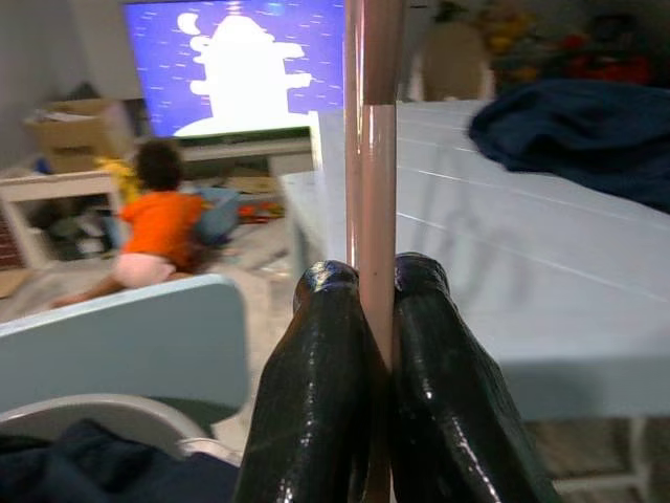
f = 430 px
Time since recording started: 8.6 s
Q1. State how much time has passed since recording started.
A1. 8.6 s have passed since recording started.

Q2. Let me know whether the spot at (376, 126) is farther from the camera than 7 inches. Write 1 for yes and 0 for no.
A2. 0

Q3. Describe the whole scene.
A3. Two glossy black gripper fingers are on either side of a shiny pinkish-brown pole in a cluttered room. A pale table with a dark cloth on it is on the right, and a basket holding dark fabric is at the lower left. In the blurry background, a small child in an orange top is on the floor near a screen showing a white shape on a purple-blue background.

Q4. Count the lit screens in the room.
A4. There is one lit screen.

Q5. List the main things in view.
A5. Gripper fingers, shiny pole, table, dark cloth, screen, child, cardboard box, basket

